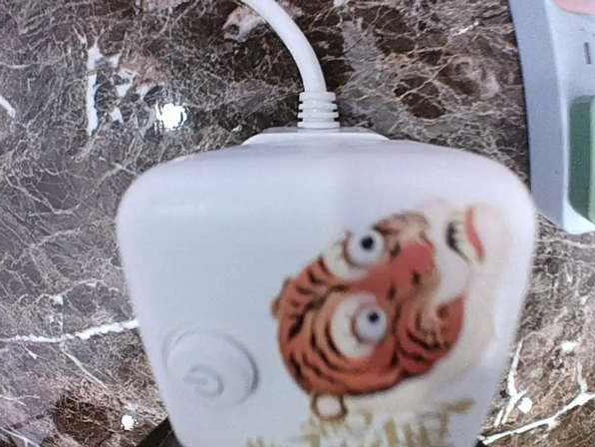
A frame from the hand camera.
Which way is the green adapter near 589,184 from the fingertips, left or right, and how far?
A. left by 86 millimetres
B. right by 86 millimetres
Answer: B
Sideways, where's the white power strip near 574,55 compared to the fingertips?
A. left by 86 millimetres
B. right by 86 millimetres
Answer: B
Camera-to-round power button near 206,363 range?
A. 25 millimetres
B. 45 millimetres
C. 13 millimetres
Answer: B
